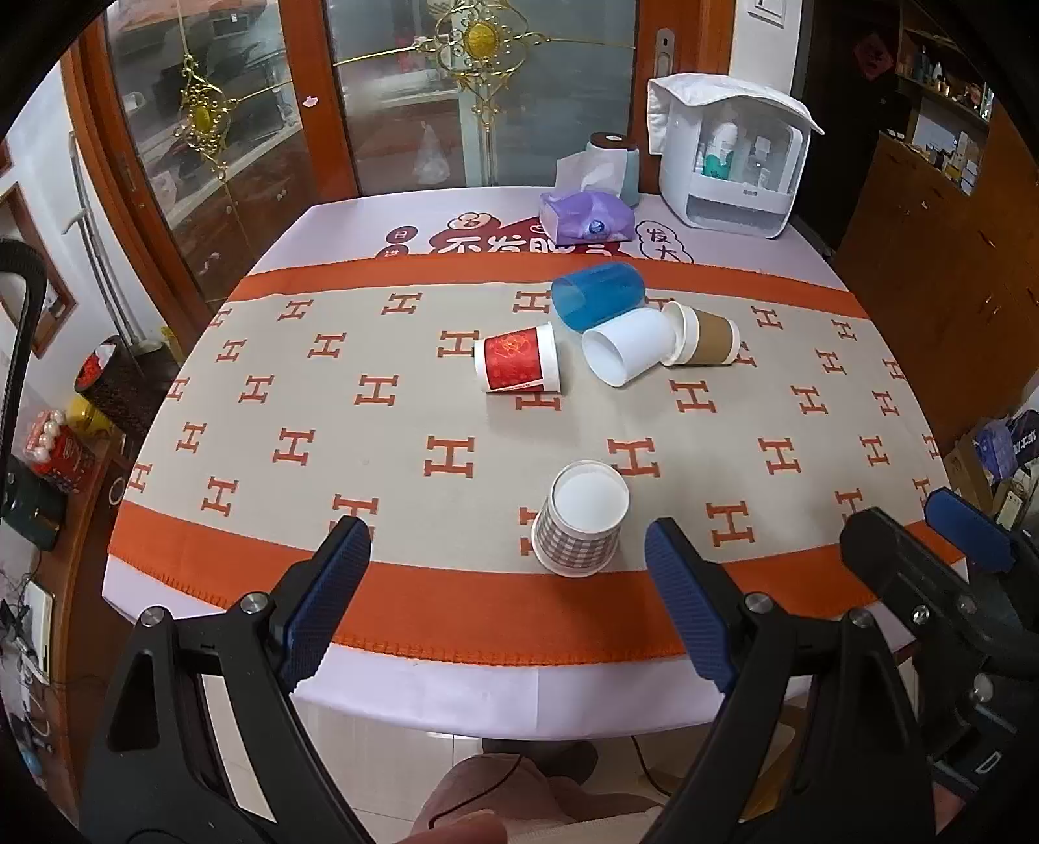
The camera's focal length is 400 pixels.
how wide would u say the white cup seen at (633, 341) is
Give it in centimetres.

roughly 6.5 centimetres

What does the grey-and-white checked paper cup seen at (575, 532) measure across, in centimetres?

roughly 5.5 centimetres

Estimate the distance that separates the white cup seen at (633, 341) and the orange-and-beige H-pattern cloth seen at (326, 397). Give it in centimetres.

roughly 35.2 centimetres

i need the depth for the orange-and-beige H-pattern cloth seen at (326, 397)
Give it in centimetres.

roughly 43.7 centimetres

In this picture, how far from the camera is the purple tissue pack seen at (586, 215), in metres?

roughly 0.582 metres

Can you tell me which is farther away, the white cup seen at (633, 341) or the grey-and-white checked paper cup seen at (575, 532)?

the white cup

